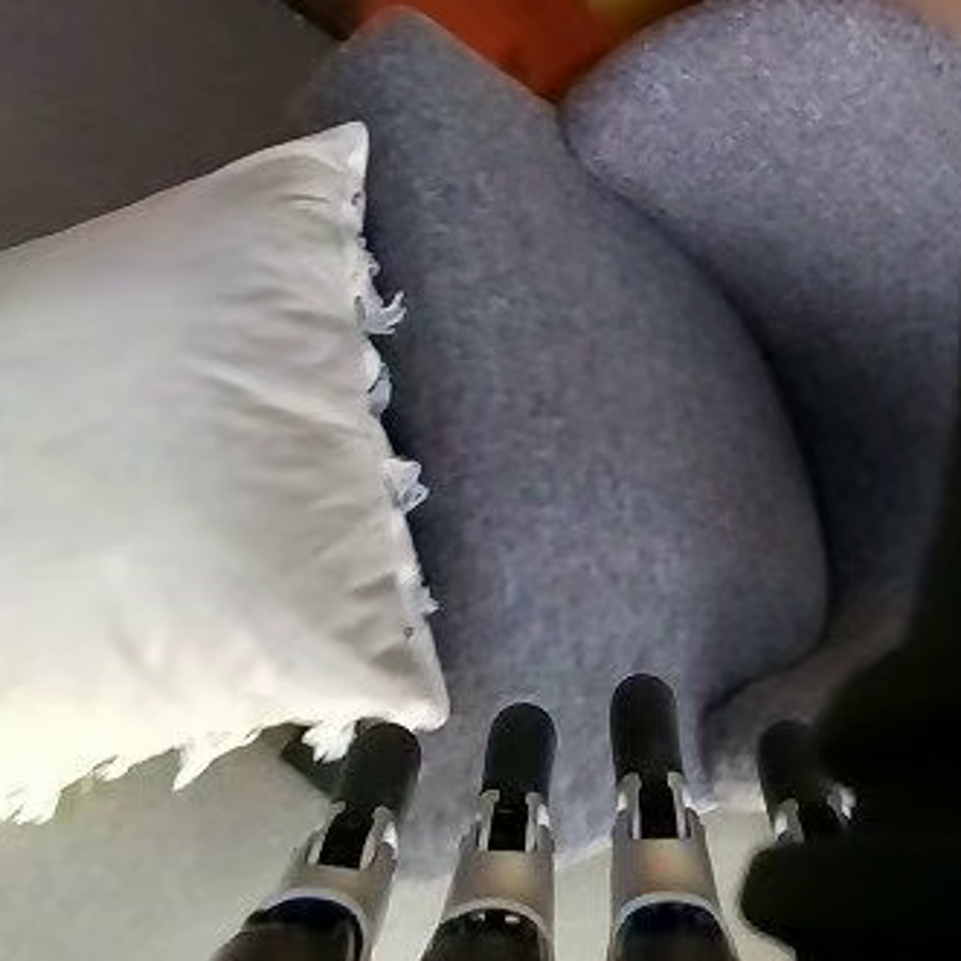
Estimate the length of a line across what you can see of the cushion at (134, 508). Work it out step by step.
Real span ~ 35.3 cm
Endpoints: (71, 230), (196, 774)
Span in the image = sqrt((196 - 71)**2 + (774 - 230)**2) = 558 px
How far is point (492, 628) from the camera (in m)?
0.541
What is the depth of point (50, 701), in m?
0.510
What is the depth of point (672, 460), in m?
0.719
